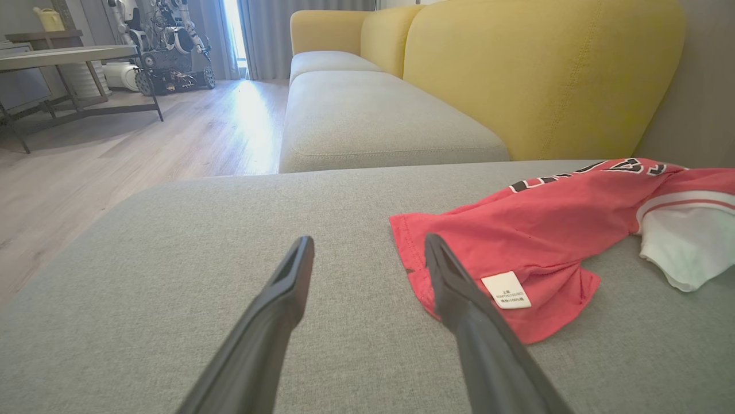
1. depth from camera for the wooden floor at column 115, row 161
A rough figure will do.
133 centimeters
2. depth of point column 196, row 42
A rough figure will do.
264 centimeters
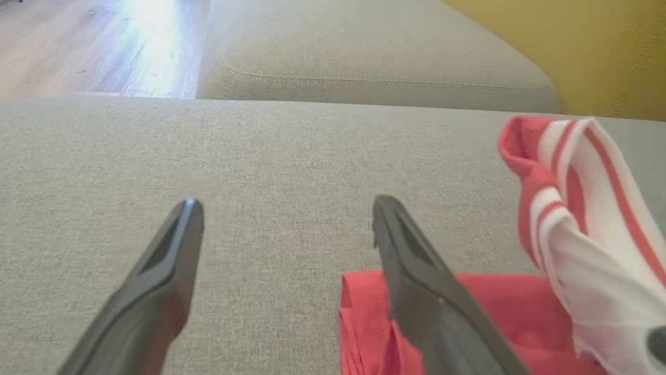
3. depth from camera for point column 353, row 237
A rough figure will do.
27 centimeters
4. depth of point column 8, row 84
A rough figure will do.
113 centimeters
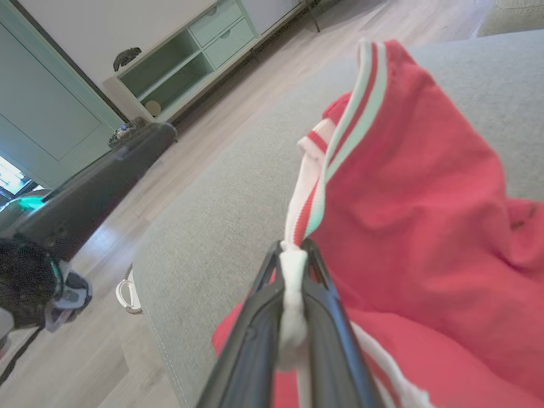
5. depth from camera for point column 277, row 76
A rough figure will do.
182 centimeters
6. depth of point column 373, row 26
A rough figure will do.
158 centimeters
